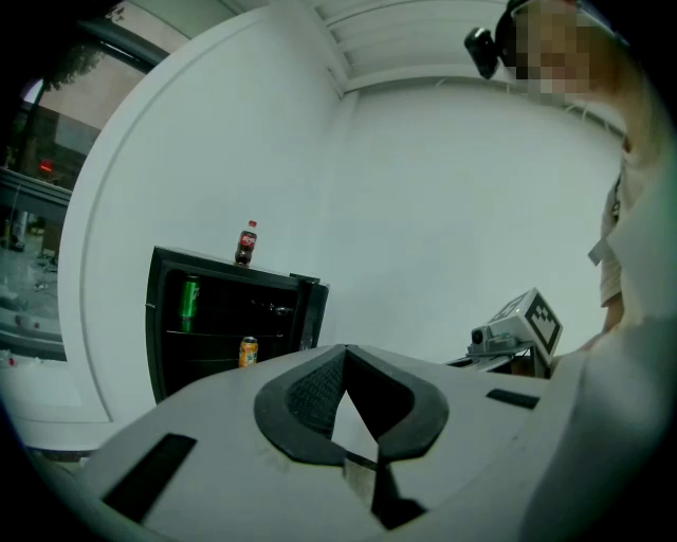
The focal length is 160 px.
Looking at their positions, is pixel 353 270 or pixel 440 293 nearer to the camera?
pixel 440 293

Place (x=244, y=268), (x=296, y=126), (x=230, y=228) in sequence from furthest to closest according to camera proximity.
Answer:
(x=296, y=126)
(x=230, y=228)
(x=244, y=268)

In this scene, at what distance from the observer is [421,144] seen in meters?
0.731

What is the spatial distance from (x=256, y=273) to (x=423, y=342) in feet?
2.201

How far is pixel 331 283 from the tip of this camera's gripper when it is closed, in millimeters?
709

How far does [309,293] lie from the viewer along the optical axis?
16.37 inches

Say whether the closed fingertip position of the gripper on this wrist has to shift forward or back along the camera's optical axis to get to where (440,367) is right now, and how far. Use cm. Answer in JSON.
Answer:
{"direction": "back", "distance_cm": 4.7}

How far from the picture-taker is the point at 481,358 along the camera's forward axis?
0.445 feet

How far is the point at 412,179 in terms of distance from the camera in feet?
2.388

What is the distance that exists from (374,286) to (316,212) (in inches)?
22.04

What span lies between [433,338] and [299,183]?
102.0 centimetres

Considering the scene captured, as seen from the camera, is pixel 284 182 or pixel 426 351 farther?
pixel 284 182

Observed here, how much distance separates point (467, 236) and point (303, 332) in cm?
75.2

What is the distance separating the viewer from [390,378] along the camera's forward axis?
0.061 meters

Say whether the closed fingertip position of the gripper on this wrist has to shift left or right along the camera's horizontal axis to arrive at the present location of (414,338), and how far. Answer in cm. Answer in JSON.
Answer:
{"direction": "right", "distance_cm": 30.0}

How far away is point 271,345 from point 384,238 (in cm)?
64.6

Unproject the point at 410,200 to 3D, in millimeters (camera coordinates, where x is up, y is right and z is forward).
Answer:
(343, 338, 716)

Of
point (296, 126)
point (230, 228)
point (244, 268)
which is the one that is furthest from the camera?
point (296, 126)

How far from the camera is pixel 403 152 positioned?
76.7cm

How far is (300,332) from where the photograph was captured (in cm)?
41.0

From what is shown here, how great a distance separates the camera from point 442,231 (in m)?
0.640

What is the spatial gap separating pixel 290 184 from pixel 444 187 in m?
0.791

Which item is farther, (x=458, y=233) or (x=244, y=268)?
(x=458, y=233)

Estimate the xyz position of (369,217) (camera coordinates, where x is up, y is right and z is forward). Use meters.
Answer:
(0.269, 0.141, 0.789)

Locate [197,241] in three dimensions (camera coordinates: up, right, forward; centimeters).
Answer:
(10.3, -52.8, 46.1)

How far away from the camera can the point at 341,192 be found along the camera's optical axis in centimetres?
88.2

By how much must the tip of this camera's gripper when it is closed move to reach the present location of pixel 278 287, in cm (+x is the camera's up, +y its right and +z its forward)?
(1.0, -16.5, 26.9)
